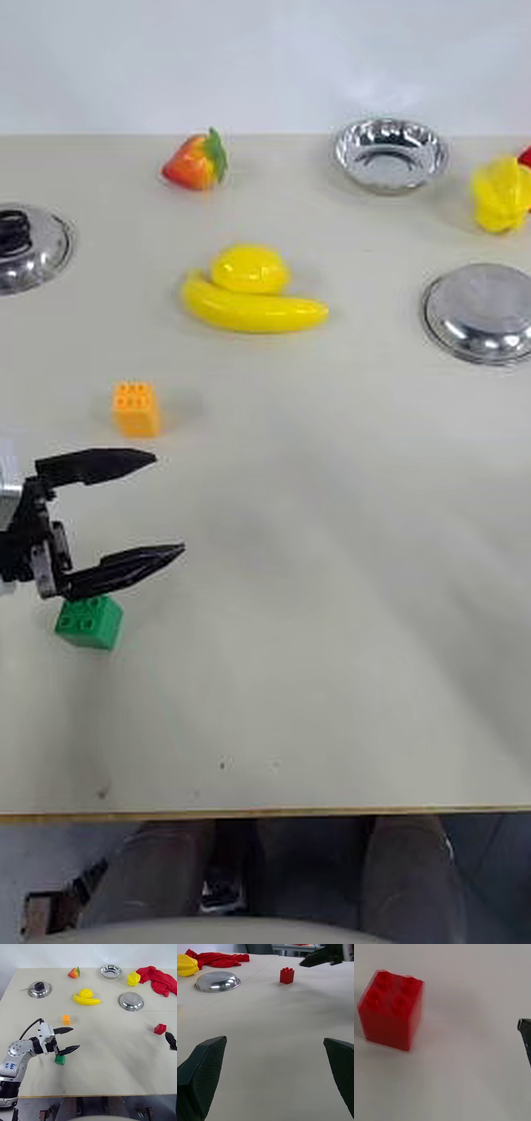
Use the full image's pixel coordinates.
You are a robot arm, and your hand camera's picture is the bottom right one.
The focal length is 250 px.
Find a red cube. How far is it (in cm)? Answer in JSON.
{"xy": [390, 1010], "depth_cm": 14.6}
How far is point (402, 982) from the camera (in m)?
0.156
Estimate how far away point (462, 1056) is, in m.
0.159
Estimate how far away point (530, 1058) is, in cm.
9.4
